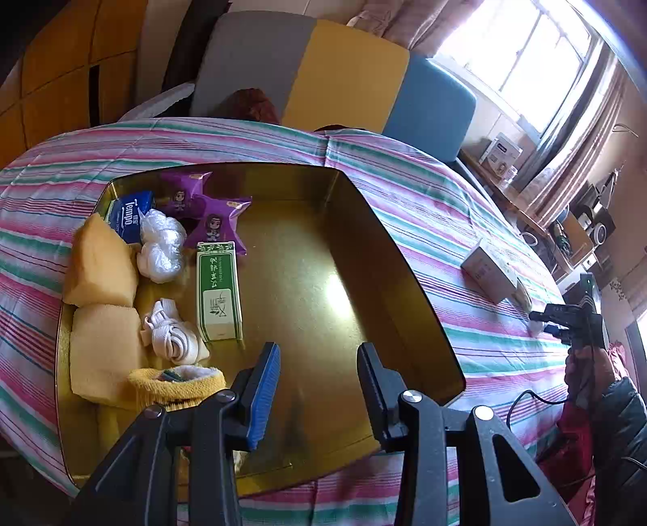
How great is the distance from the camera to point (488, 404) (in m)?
0.21

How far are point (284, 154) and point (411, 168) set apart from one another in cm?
26.1

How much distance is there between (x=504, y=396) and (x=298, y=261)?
0.31m

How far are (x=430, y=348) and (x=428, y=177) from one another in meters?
0.41

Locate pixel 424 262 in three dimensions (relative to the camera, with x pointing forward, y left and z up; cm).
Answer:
(32.4, -14.8, 2.8)

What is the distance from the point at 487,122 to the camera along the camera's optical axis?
38.17 inches

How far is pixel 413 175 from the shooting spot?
1.476 feet

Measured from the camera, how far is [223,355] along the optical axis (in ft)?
0.57

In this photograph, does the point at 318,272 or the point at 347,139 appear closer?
the point at 318,272

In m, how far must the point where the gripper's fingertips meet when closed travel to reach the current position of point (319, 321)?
0.09

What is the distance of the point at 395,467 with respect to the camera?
154mm

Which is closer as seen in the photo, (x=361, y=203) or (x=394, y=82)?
(x=361, y=203)

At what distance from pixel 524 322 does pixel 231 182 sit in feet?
1.75

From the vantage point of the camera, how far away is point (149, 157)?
0.29 metres

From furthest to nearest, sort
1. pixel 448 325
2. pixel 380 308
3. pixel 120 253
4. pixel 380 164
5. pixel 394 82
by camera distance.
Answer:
pixel 394 82 → pixel 380 164 → pixel 448 325 → pixel 380 308 → pixel 120 253

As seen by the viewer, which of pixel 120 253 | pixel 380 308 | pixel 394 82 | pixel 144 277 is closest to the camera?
pixel 120 253

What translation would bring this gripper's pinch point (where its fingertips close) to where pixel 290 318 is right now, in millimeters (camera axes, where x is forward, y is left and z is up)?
(79, 23, 4)

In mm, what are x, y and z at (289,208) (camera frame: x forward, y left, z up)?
(290, 34, 89)

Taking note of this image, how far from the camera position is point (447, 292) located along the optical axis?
0.997ft

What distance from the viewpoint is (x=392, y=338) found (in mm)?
224

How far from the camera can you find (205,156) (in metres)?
0.32

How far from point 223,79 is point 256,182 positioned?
0.79m

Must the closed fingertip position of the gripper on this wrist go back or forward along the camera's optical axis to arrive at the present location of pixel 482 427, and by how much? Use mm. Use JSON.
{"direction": "back", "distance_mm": 75}

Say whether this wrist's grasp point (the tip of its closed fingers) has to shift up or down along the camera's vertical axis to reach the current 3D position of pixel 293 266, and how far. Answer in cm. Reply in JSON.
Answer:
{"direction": "up", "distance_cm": 5.1}

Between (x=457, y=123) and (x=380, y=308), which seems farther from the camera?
(x=457, y=123)

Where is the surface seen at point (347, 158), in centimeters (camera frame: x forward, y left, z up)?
(42.6, -5.6, 23.4)

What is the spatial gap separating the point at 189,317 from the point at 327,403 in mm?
128
